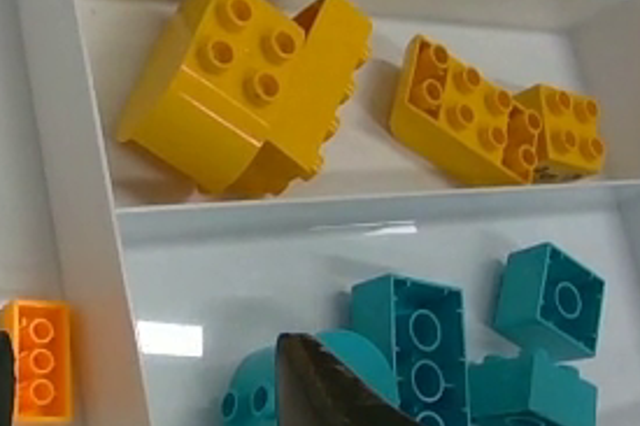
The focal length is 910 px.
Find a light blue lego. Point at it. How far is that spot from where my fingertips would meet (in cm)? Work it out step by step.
Where the fingertips would meet: pixel (155, 352), depth ≈ 14.9 cm
Light blue lego: pixel (550, 296), depth ≈ 32.2 cm
Forward = object depth - fingertip depth = 32.2 - 14.9 = 17.3 cm
Right of the fingertips ≈ 13.3 cm
Down from the fingertips ≈ -0.1 cm
Distance = √(forward² + right² + down²) = √(17.3² + 13.3² + (-0.1)²) = 21.8 cm
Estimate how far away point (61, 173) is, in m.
0.248
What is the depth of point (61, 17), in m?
0.241
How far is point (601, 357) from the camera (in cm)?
36.0
